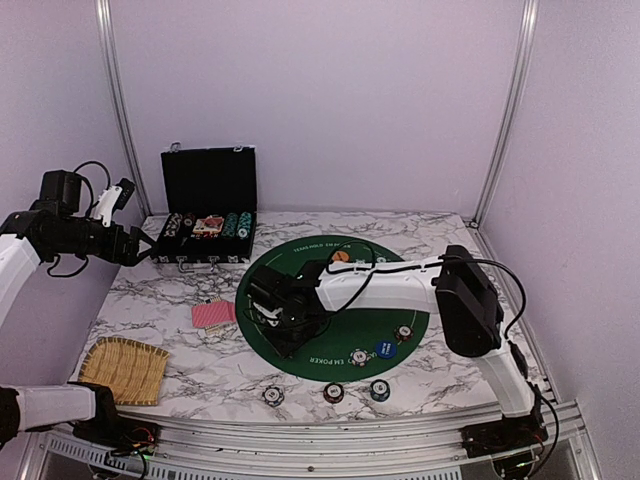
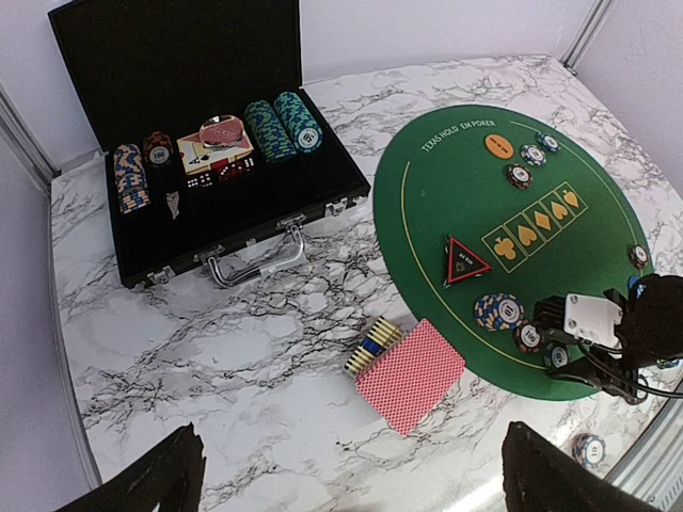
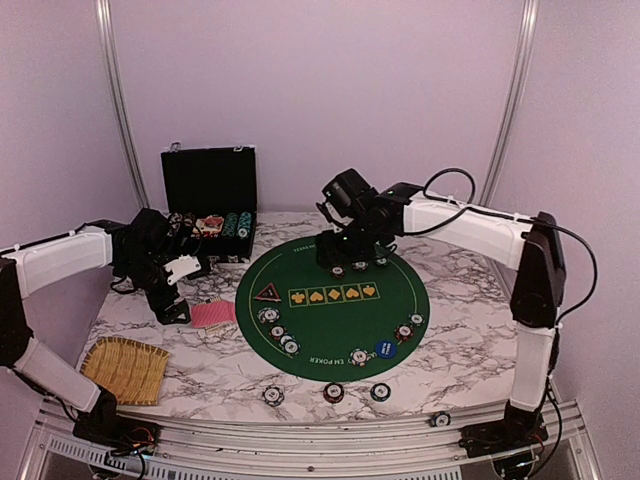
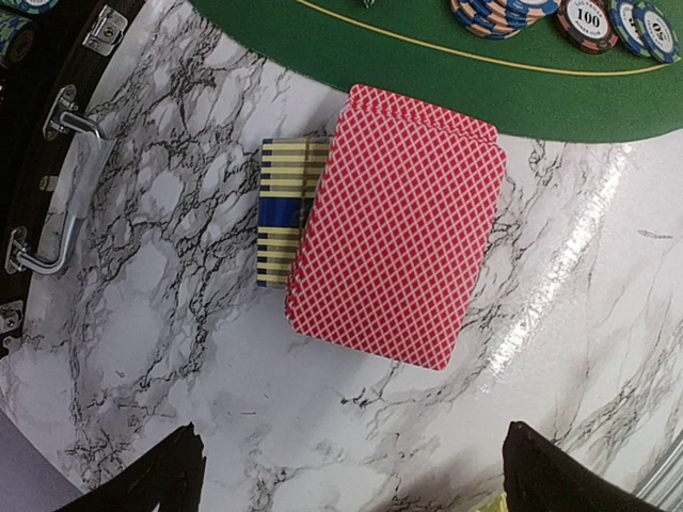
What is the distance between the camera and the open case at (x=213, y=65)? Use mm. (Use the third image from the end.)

387

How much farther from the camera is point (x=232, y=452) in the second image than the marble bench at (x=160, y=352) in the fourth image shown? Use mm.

112

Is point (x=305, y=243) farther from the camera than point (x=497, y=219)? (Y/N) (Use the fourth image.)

N

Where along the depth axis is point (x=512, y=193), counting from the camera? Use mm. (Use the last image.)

155

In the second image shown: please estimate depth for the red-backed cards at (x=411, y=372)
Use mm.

316

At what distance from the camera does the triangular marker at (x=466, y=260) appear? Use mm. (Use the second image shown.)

403

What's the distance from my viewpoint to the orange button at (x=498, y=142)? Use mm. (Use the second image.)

515

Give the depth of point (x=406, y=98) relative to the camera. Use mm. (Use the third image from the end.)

541

